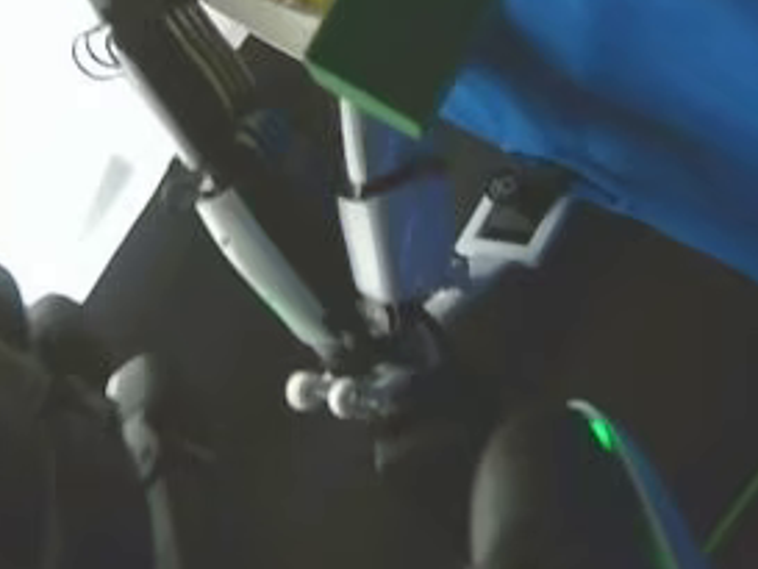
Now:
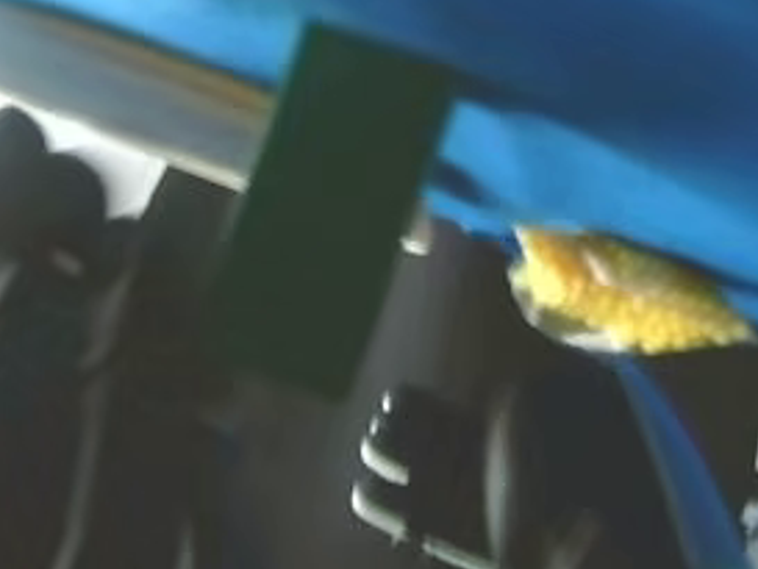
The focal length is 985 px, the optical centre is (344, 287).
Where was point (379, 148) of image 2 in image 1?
out of view
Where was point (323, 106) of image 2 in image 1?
out of view
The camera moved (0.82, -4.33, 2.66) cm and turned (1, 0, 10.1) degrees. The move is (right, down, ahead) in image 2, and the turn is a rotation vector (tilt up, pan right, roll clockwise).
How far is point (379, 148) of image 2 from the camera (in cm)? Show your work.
In image 1: out of view, so can't triangulate
Depth: about 13.6 cm
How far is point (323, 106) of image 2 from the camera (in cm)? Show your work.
In image 1: out of view, so can't triangulate
Depth: about 13.5 cm
